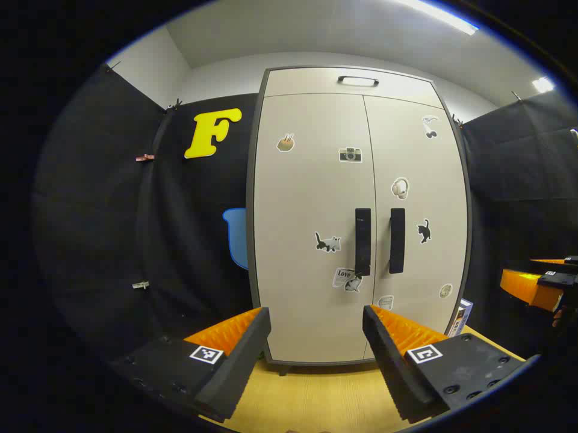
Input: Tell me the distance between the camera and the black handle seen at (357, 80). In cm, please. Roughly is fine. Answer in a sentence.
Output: The picture puts the black handle seen at (357, 80) at a depth of 37 cm.
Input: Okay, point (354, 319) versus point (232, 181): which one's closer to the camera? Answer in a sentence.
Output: For point (354, 319) versus point (232, 181), closer to the camera is point (354, 319).
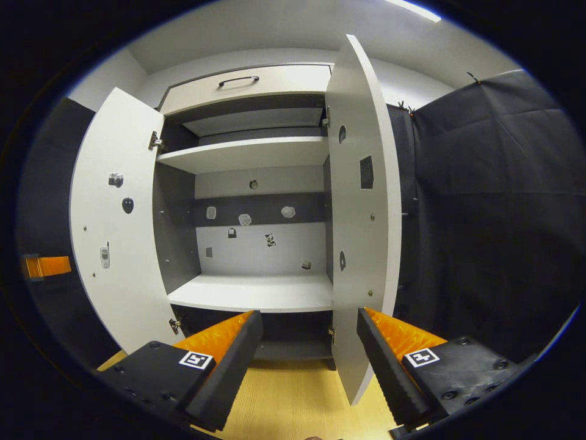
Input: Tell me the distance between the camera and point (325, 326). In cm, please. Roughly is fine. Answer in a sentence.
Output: The picture puts point (325, 326) at a depth of 54 cm.
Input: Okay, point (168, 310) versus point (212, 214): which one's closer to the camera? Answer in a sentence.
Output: For point (168, 310) versus point (212, 214), closer to the camera is point (168, 310).
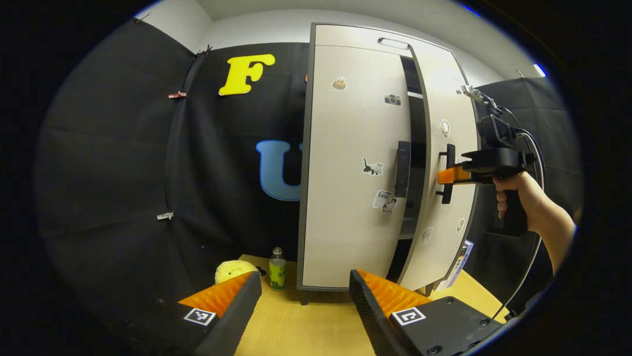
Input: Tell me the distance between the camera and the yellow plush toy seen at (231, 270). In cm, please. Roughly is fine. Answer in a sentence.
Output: The picture puts the yellow plush toy seen at (231, 270) at a depth of 54 cm.
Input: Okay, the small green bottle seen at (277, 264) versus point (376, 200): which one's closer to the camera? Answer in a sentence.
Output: For the small green bottle seen at (277, 264) versus point (376, 200), closer to the camera is point (376, 200).
